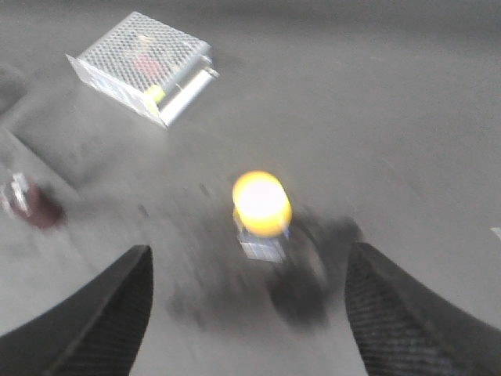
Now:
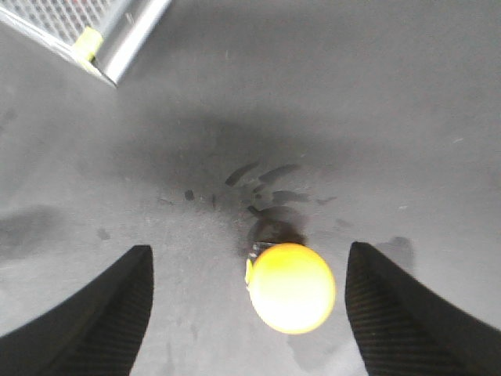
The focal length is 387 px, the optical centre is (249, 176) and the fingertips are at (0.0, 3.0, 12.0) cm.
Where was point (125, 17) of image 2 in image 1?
[177, 86]
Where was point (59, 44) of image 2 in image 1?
[137, 93]
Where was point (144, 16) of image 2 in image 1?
[189, 87]
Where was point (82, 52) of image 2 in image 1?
[150, 98]
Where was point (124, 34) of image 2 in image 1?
[176, 94]
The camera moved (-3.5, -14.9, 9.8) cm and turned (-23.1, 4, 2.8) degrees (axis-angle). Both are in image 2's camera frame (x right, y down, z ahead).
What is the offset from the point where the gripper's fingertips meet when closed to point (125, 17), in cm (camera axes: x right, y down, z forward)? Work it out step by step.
Match in image 1: (177, 86)
Lens distortion: small
Corrected for the turn = (177, 86) rotated by (23.1, -4, -2.8) degrees = (120, -105)
Shift in y = -105 - 17 = -122 px
Pixels from centre = -105 - 176 = -281 px
Depth = (focal length · move down - pixels from centre · move ahead) / shift = (387 · (-14.9) - (-281) · 9.8) / (-122) = (-5766.3 - (-2753.8)) / (-122) = -3012.5 / (-122) = 24.7 cm
Right of the camera = (x - centre x) · depth / focal length = (125 - 249) · 24.7 / 387 = -7.9 cm
Down from the camera = (y - centre y) · depth / focal length = (17 - 176) · 24.7 / 387 = -10.1 cm
From the fingertips = (right, down, depth) - fingertips = (-7.9, -10.1, 24.7) - (0.0, 3.0, 12.0) = (-7.9, -13.1, 12.7) cm
Is that point where the fingertips would close? no
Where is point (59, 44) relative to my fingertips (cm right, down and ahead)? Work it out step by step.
Match in image 1: (137, 93)
Lens distortion: small
Corrected for the turn = (137, 93) rotated by (23.1, -4, -2.8) degrees = (72, -94)
Shift in y = -94 - 44 = -138 px
Pixels from centre = -94 - 176 = -270 px
Depth = (focal length · move down - pixels from centre · move ahead) / shift = (387 · (-14.9) - (-270) · 9.8) / (-138) = (-5766.3 - (-2646)) / (-138) = -3120.3 / (-138) = 22.6 cm
Right of the camera ≈ -10.9 cm
Down from the camera ≈ -7.6 cm
From the fingertips = (right, down, depth) - fingertips = (-10.9, -7.6, 22.6) - (0.0, 3.0, 12.0) = (-10.9, -10.6, 10.6) cm
Is that point where the fingertips would close? no
